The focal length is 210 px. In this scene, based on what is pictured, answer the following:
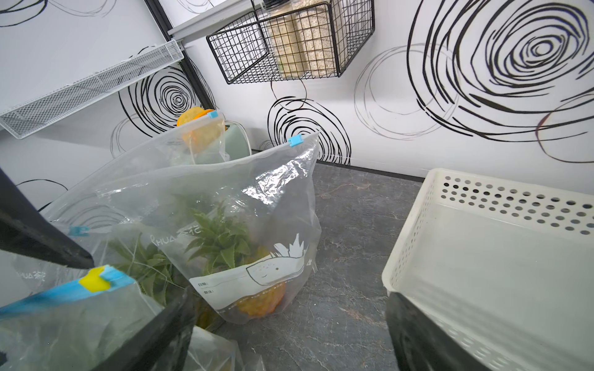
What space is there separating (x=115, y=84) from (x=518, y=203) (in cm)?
97.0

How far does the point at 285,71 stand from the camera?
34.6cm

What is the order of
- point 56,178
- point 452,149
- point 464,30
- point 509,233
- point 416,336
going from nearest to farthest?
point 416,336 < point 464,30 < point 509,233 < point 452,149 < point 56,178

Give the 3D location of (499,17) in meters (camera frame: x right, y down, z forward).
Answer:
(0.302, -0.226, 0.300)

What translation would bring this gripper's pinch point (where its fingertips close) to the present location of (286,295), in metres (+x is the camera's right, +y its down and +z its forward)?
(-0.010, 0.132, 0.271)

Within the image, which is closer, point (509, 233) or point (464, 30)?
point (464, 30)

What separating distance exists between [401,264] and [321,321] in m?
0.159

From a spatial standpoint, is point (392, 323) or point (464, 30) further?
point (464, 30)

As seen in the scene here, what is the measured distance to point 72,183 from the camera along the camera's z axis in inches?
23.52

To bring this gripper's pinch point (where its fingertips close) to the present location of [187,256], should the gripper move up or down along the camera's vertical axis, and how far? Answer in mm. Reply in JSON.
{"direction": "down", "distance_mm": 33}

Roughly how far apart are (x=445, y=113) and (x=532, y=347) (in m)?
0.359

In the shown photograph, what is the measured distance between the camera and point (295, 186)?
23.1 centimetres

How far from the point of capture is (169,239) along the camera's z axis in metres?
0.250

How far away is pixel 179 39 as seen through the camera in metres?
0.691

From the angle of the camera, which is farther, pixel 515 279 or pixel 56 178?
pixel 56 178

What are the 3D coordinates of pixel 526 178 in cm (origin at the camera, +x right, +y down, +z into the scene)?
(45.5, -1.1, 40.0)

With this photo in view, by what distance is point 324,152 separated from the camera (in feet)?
2.195

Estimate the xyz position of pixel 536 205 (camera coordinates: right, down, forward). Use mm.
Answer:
(392, 32, 330)

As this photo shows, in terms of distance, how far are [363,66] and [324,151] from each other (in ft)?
0.873

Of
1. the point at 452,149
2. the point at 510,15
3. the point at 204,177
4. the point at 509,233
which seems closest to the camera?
the point at 204,177

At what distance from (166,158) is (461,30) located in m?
0.503

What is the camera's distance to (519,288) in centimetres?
30.1

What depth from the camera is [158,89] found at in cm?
72.4

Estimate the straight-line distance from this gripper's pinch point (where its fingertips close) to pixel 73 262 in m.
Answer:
0.147

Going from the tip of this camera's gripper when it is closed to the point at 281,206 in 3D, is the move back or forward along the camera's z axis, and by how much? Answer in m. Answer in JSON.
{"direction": "forward", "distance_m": 0.144}

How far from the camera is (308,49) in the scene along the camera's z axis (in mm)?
300

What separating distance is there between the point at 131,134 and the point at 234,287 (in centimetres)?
66.9
